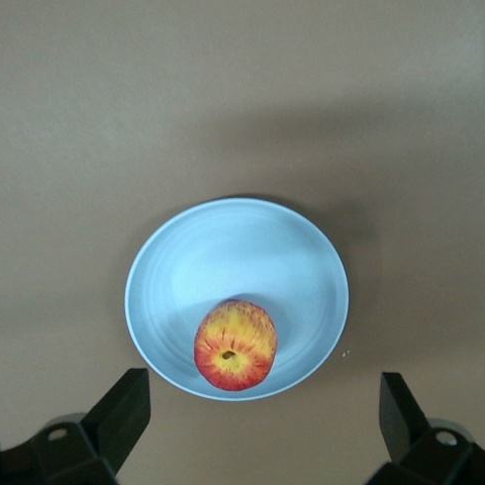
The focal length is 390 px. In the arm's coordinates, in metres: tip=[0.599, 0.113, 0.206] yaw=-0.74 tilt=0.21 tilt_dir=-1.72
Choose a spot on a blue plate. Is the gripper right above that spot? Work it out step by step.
Blue plate: pixel (250, 250)
Where the gripper would land: (252, 257)
Offset right in the image ≈ -0.002 m
Offset up in the image ≈ 0.008 m
Image right, in the arm's axes = (cos(yaw), sin(yaw)) = (cos(-0.74), sin(-0.74)) = (0.738, -0.674)
Image up, in the arm's axes = (-sin(yaw), cos(yaw)) = (0.674, 0.738)
Move = offset right * image right + offset up * image up = -0.002 * (0.738, -0.674) + 0.008 * (0.674, 0.738) = (0.004, 0.007) m
Goal = tip + move = (0.599, 0.113) + (0.004, 0.007) = (0.603, 0.120) m
Length of the move = sqrt(0.004^2 + 0.007^2) = 0.008 m
Lined up (within 0.02 m)? 0.008 < 0.02, so yes
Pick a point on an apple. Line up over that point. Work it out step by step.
Apple: pixel (236, 343)
Where the gripper would land: (252, 257)
Offset right in the image ≈ -0.017 m
Offset up in the image ≈ -0.054 m
Image right, in the arm's axes = (cos(yaw), sin(yaw)) = (cos(-0.74), sin(-0.74)) = (0.738, -0.674)
Image up, in the arm's axes = (-sin(yaw), cos(yaw)) = (0.674, 0.738)
Move = offset right * image right + offset up * image up = -0.017 * (0.738, -0.674) + (-0.054) * (0.674, 0.738) = (-0.049, -0.028) m
Goal = tip + move = (0.599, 0.113) + (-0.049, -0.028) = (0.550, 0.085) m
Length of the move = sqrt((-0.049)^2 + (-0.028)^2) = 0.056 m
Lined up to begin with (within 0.02 m)? 0.056 >= 0.02, so no
